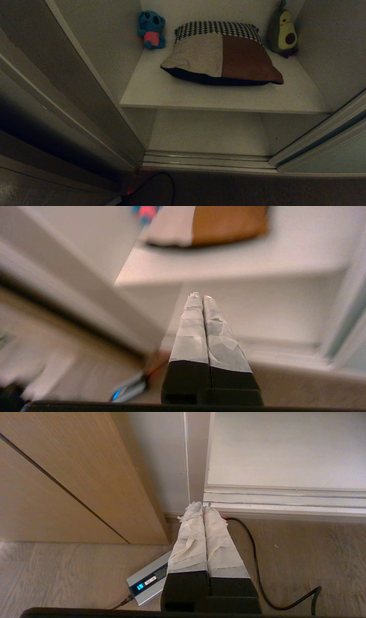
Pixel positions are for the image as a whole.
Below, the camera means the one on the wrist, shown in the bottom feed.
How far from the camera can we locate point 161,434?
1.208 feet

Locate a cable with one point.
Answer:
(254,549)

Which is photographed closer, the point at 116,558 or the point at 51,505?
the point at 51,505

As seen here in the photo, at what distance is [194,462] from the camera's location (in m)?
0.462

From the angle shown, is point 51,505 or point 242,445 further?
point 242,445

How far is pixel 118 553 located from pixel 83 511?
32.2 cm

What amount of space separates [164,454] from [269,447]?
0.592 m

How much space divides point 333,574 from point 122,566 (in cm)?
77.4

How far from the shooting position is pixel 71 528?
0.576 metres

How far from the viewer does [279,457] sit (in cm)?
78.3

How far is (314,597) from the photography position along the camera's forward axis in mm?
637

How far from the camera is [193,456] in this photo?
441 mm

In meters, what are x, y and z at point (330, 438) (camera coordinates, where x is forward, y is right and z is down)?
(0.807, 0.650, -0.344)

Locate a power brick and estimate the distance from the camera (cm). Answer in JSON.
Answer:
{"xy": [148, 583], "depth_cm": 63.2}

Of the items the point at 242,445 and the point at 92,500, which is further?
the point at 242,445

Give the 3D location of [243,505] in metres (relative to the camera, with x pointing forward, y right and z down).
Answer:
(0.715, 0.234, -0.045)

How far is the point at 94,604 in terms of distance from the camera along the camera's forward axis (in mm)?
667

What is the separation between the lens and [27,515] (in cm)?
49.4

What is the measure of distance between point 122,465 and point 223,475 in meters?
0.547
